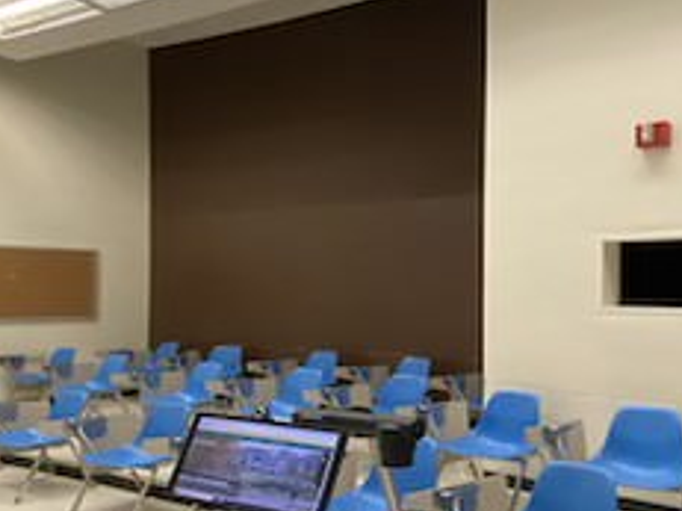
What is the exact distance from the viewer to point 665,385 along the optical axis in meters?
4.55

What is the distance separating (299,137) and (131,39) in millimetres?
3058

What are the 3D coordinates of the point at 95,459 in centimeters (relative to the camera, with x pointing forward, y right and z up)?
(520, -162, -139)

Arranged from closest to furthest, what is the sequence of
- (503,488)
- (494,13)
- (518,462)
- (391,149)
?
(503,488)
(518,462)
(494,13)
(391,149)

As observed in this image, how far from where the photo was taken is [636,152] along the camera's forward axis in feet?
15.7

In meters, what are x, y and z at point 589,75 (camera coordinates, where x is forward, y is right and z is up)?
(5.04, 1.72, 1.23)

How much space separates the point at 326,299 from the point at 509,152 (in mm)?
3332

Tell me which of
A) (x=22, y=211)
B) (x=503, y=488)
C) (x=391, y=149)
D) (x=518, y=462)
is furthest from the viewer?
(x=22, y=211)

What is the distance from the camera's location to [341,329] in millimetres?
8045

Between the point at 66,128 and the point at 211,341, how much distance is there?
123 inches

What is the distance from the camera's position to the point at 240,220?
915 cm

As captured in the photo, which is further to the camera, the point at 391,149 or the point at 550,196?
the point at 391,149

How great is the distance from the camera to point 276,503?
1871mm

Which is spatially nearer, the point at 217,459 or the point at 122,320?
the point at 217,459

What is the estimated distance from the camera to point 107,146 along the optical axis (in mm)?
10030

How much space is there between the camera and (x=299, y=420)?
1995 mm

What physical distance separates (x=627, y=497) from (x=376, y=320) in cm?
350

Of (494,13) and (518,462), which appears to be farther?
(494,13)

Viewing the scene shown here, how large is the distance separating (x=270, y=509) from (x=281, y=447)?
0.53 feet

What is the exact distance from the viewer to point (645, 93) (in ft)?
15.6

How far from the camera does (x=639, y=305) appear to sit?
475cm

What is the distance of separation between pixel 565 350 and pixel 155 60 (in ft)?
24.6

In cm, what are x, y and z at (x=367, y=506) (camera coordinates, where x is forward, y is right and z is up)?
(371, 15, -127)
